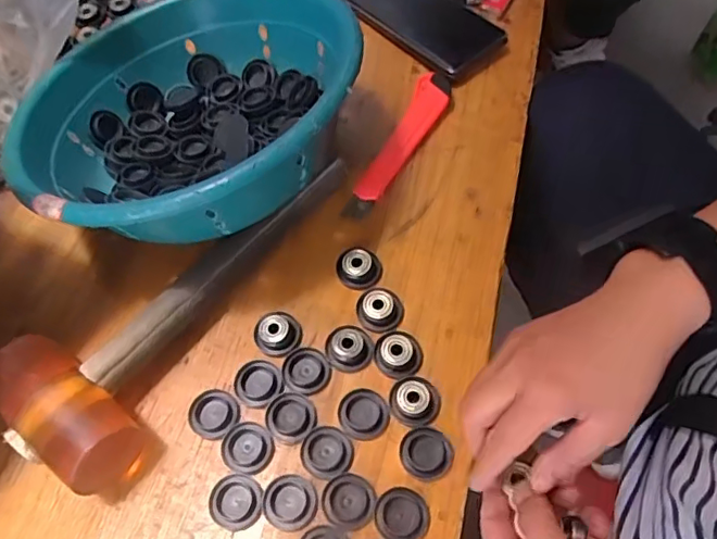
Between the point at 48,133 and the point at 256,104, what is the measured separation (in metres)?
0.165

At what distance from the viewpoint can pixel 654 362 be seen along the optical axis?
0.318 m

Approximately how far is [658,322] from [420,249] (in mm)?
189

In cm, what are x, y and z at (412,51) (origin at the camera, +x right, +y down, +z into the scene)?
(5.0, -20.4, 57.4)

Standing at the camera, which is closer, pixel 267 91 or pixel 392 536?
pixel 392 536

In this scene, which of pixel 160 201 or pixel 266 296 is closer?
pixel 160 201

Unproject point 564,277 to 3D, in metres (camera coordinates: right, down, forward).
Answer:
(0.228, 0.009, 0.679)

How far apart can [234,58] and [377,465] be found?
37.6cm

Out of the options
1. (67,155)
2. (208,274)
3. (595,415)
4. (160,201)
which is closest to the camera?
(595,415)

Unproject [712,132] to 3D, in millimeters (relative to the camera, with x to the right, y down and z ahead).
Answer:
(624, -242, 1083)

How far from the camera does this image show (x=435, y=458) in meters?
0.392

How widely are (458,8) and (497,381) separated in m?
0.399

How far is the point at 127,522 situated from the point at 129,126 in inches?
12.65

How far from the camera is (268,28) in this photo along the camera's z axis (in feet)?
1.743

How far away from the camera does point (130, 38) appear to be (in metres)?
0.524

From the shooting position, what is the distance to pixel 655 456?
1.439 ft

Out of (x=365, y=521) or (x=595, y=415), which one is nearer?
(x=595, y=415)

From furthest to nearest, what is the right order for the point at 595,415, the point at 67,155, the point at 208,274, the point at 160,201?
the point at 67,155
the point at 208,274
the point at 160,201
the point at 595,415

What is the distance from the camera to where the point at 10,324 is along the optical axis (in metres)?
0.474

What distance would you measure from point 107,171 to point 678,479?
49.1 cm

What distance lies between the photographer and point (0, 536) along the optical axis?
1.284 ft

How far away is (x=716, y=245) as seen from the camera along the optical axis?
0.329 m

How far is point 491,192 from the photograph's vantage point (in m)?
0.496
